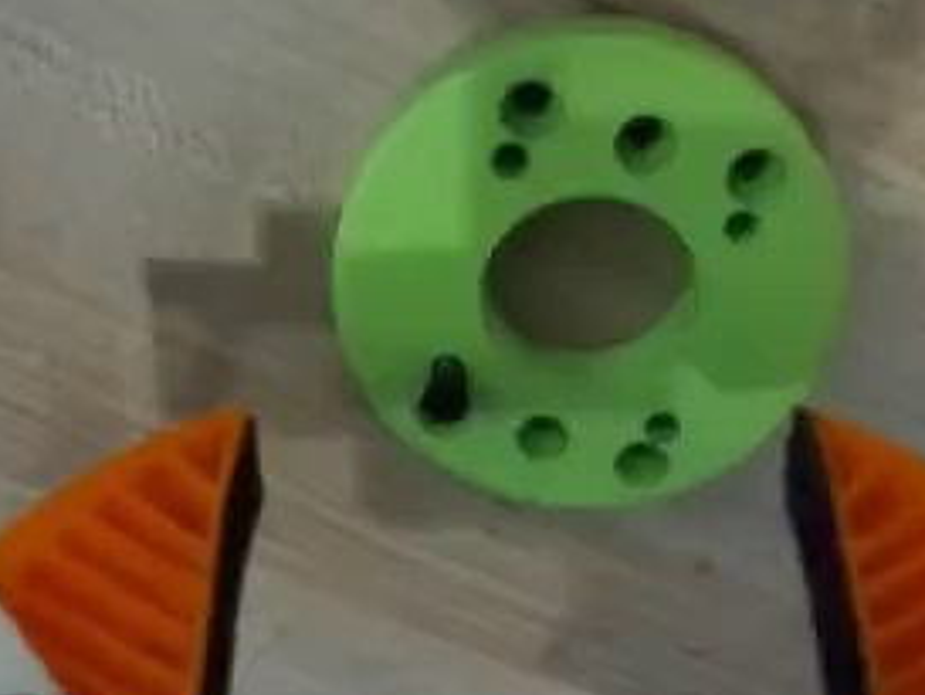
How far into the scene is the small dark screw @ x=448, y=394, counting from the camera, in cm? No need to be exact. About 22 centimeters
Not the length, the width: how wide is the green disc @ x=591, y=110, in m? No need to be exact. About 0.09 meters
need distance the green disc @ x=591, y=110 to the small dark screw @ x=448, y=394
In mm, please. About 56 millimeters
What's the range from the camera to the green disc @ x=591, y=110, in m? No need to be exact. About 0.20 meters
